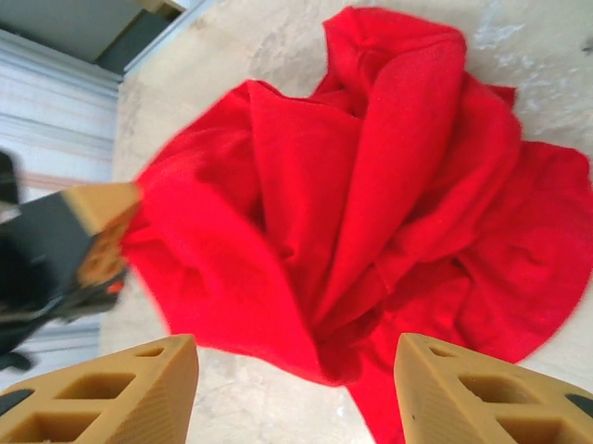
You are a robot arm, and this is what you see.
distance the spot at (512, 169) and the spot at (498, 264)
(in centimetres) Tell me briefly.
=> Straight line: 6.2 centimeters.
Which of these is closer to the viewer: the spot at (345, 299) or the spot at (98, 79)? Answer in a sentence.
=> The spot at (345, 299) is nearer the lens.
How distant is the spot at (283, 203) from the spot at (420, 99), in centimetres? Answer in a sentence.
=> The distance is about 10.9 centimeters.
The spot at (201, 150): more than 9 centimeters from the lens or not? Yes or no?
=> yes
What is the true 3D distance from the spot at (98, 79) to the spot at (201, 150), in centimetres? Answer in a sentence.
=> My estimate is 75.6 centimeters.
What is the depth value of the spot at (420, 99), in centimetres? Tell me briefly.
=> Maybe 21.7 centimeters.
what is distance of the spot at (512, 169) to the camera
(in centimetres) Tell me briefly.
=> Roughly 22.6 centimeters.
